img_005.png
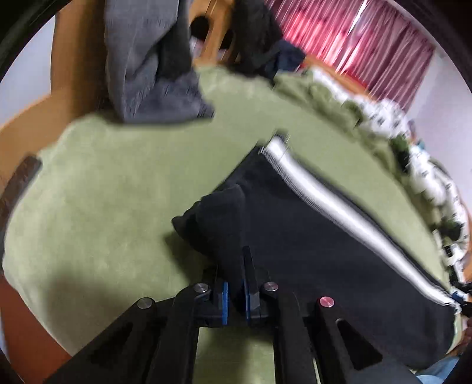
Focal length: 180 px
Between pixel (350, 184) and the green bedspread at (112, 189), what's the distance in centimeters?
Roughly 39.8 centimeters.
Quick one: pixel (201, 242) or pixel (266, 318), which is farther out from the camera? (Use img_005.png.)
Pixel (201, 242).
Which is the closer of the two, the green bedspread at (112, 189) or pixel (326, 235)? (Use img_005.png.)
The green bedspread at (112, 189).
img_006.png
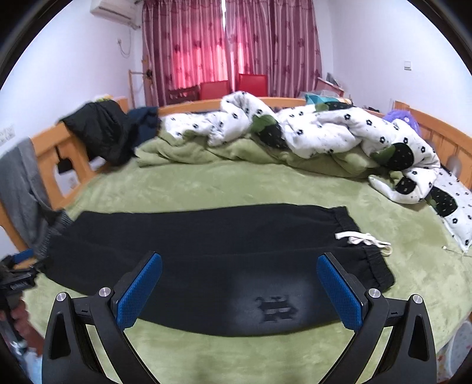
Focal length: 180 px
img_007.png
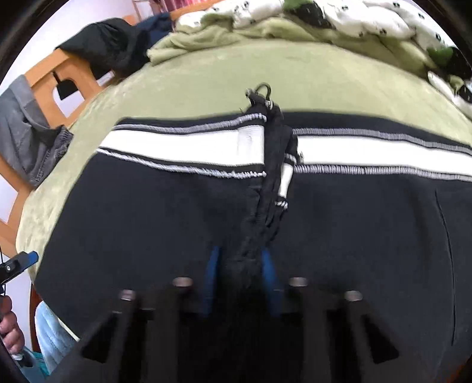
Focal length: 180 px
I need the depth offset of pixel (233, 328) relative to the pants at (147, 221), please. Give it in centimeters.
Roughly -4.3 centimeters.
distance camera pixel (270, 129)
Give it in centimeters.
Roughly 13.1 centimeters.
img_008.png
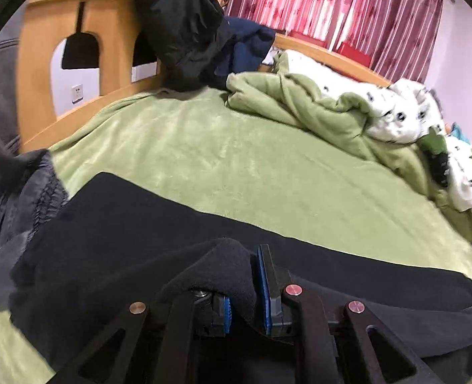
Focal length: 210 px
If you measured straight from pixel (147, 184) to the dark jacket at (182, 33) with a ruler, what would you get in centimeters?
Roughly 40.5 centimeters.
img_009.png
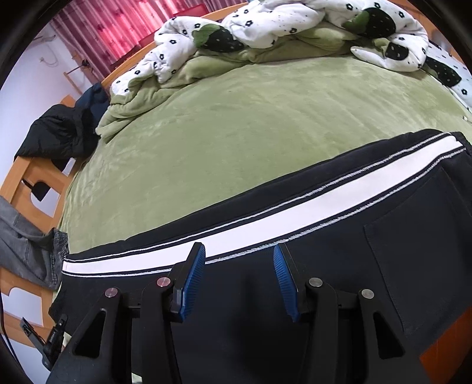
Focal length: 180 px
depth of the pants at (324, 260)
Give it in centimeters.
Roughly 16.4 centimeters.
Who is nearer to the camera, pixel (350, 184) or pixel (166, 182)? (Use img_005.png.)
Pixel (166, 182).
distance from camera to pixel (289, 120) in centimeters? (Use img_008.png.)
Roughly 52.0 centimeters.
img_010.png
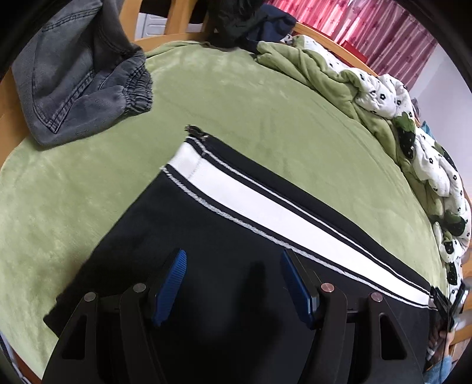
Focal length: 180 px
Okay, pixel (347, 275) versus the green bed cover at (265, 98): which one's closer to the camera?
Pixel (347, 275).
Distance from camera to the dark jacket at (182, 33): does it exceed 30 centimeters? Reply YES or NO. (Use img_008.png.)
YES.
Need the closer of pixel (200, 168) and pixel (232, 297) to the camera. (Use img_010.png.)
Pixel (232, 297).
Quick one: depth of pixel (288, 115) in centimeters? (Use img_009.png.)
Roughly 31.0 centimeters.
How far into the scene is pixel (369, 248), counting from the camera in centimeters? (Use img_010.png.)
Roughly 17.5 centimeters.
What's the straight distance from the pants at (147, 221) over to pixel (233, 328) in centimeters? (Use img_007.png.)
Roughly 9.5 centimeters.
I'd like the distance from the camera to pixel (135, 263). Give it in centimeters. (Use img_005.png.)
Roughly 10.7 centimeters.
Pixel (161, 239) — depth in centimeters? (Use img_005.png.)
Roughly 12.6 centimeters.
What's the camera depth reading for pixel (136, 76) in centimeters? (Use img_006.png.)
Roughly 171.2 centimeters.
